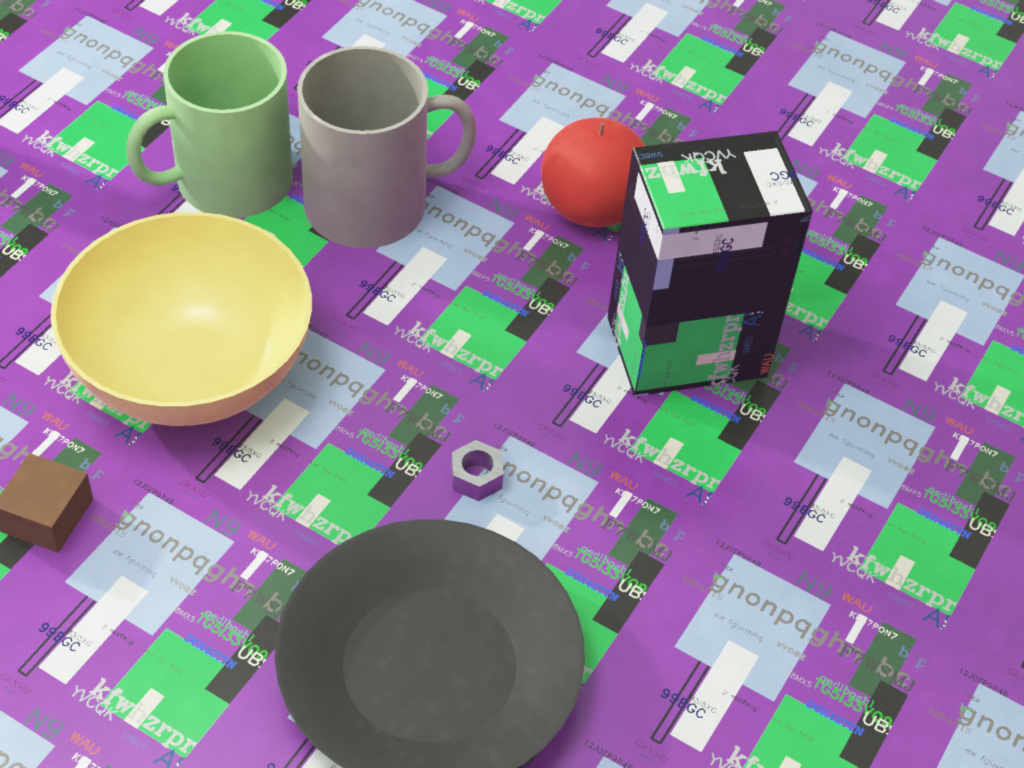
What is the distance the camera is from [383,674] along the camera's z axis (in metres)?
1.03

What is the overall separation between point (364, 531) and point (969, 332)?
45.8 cm

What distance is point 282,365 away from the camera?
109.5 cm

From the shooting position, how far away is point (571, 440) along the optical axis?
1150 mm

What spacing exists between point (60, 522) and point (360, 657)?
20.4 cm

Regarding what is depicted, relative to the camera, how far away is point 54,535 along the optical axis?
1.06 m

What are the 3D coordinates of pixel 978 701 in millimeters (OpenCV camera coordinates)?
(281, 191, 1044)

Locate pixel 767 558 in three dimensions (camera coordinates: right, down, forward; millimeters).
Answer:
(162, 111, 1100)

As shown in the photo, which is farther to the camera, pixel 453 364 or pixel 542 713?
pixel 453 364

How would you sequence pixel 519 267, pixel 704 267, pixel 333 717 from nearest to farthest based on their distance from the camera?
pixel 333 717 → pixel 704 267 → pixel 519 267

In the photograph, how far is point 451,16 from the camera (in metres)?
1.41

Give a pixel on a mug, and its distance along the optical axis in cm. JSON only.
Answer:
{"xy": [372, 165], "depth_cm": 118.5}

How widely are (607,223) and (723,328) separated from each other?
15.2cm

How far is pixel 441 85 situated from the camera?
53.57 inches

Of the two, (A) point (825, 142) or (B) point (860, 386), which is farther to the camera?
(A) point (825, 142)

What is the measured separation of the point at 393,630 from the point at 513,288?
0.29 meters

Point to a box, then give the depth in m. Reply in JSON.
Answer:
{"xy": [706, 261], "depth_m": 1.080}

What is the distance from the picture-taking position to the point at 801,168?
132.5 centimetres

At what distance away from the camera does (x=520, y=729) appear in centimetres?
100.1
